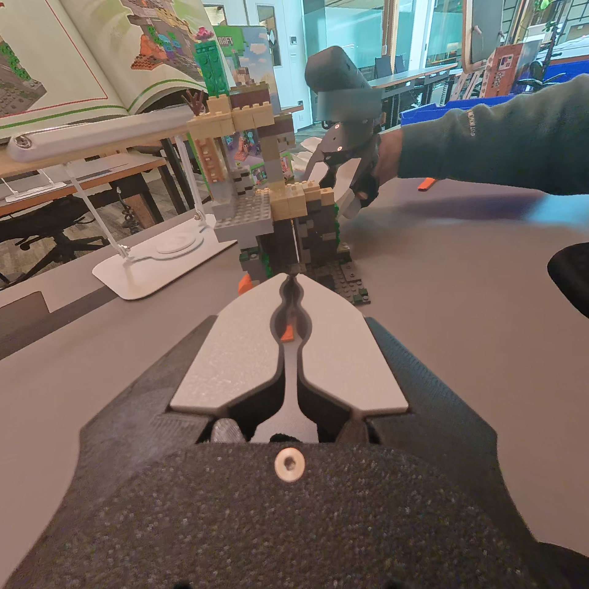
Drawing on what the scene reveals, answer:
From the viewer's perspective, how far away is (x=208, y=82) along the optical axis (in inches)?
7.50

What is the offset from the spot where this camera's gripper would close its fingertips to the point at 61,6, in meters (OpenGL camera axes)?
(-0.233, 0.280, -0.105)

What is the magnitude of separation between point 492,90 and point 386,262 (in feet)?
2.803

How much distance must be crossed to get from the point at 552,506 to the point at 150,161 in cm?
183.1

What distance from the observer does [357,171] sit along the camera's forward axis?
0.288 metres

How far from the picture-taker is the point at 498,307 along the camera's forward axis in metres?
0.221

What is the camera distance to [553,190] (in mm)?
318

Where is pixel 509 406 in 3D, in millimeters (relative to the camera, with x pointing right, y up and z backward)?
(139, -72, -159)

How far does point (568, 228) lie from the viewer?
0.965ft

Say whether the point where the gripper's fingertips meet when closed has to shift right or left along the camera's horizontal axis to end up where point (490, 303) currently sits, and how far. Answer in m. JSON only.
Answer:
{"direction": "right", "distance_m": 0.180}

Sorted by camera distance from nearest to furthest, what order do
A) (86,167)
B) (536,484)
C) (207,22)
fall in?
(536,484), (207,22), (86,167)

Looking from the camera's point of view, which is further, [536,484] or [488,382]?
[488,382]

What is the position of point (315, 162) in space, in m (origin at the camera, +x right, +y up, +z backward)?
(0.028, 0.178, -0.334)

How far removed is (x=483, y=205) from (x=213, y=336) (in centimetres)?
44.8

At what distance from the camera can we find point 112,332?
0.271 m

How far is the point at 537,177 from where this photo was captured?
310 millimetres

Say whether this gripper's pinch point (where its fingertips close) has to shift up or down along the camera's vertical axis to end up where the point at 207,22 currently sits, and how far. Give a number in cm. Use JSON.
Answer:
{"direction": "up", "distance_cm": 37.2}

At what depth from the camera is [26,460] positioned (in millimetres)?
177

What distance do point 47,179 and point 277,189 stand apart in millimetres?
1605

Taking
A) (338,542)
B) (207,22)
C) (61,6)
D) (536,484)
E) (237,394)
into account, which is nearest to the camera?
(338,542)

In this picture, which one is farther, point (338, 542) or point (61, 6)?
point (61, 6)

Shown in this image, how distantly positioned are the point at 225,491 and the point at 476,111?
43.5 centimetres

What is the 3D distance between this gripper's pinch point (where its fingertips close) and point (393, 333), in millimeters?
122

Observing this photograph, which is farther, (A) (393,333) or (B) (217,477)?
(A) (393,333)

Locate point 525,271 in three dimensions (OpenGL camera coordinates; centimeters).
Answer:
(23.4, 2.3, -25.0)

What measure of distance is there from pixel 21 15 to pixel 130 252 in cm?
26.4

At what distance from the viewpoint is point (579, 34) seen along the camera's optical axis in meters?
3.651
